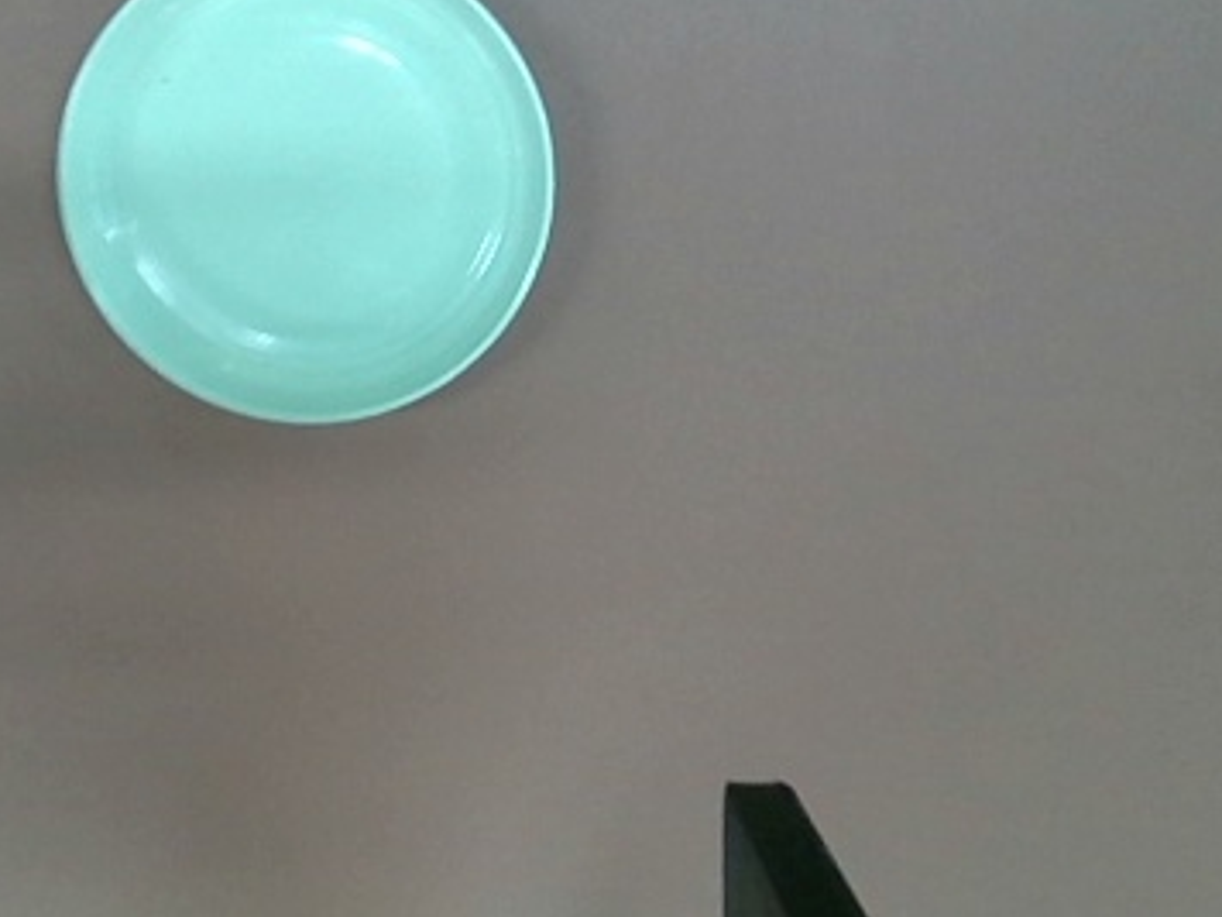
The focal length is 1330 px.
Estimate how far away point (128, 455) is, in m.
0.587
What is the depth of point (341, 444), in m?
0.584
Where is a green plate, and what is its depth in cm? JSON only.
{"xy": [310, 180], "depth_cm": 55.5}
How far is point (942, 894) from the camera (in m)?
0.627
